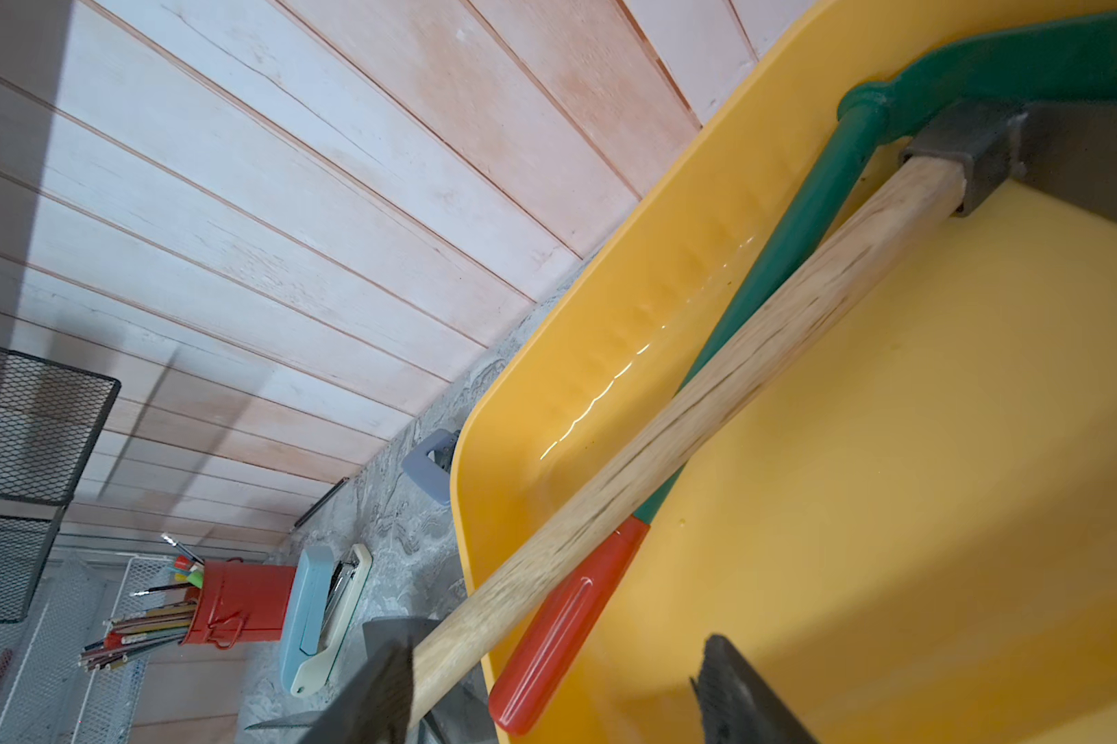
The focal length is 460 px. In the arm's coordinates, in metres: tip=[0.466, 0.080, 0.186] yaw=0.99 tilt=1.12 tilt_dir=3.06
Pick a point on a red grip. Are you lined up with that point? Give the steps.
Red grip: pixel (549, 647)
Going straight down, the gripper lands at: (826, 653)
Error right in the image: about -0.097 m
Error up in the image: about 0.001 m
Image right, in the arm's axes = (cos(yaw), sin(yaw)) = (cos(0.99), sin(0.99)) = (0.549, 0.836)
Image up, in the arm's axes = (-sin(yaw), cos(yaw)) = (-0.836, 0.549)
Move = error right * image right + error up * image up = -0.097 * (0.549, 0.836) + 0.001 * (-0.836, 0.549) = (-0.054, -0.081) m
New position = tip + move = (0.466, 0.080) + (-0.054, -0.081) = (0.412, -0.001) m
Length of the move = sqrt((-0.054)^2 + (-0.081)^2) = 0.097 m
Lined up (within 0.02 m)? 0.097 >= 0.02, so no
